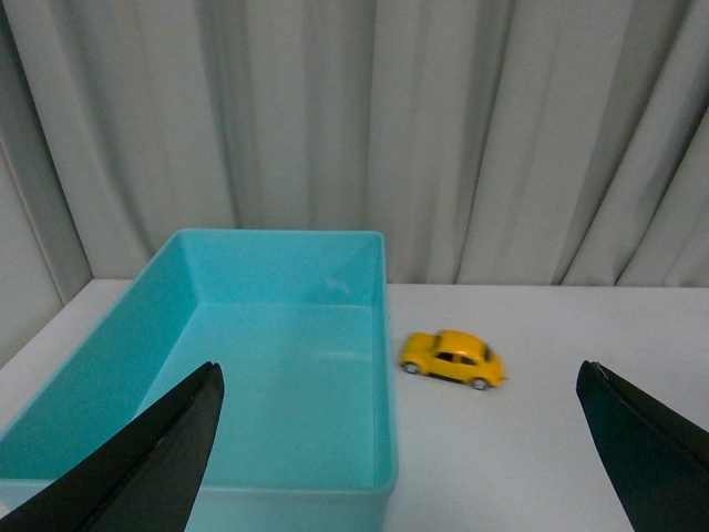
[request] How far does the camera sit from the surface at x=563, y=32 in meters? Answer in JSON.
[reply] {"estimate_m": 0.418}
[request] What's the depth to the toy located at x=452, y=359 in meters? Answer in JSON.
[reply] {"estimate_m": 0.445}
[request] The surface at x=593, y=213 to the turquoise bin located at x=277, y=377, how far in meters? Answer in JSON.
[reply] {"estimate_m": 0.432}
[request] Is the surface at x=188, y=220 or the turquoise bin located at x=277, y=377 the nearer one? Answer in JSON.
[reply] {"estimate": "turquoise bin located at x=277, y=377"}
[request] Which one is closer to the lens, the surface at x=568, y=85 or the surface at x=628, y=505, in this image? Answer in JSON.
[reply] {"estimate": "surface at x=628, y=505"}
